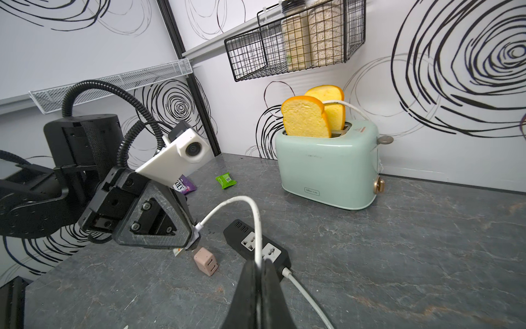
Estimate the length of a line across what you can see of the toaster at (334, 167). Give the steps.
Real span ≈ 22.1 cm
Edges: (280, 174), (379, 162)
Span in the image = √((379 − 280)² + (174 − 162)²) = 100 px
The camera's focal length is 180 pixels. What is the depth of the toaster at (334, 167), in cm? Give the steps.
Distance = focal length × real span / span in the image = 180 × 22.1 / 100 = 39.8 cm
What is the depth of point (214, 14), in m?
0.605
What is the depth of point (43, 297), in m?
0.427
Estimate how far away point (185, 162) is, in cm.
23.4
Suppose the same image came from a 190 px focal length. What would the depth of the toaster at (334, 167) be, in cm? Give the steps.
Distance = focal length × real span / span in the image = 190 × 22.1 / 100 = 42.0 cm
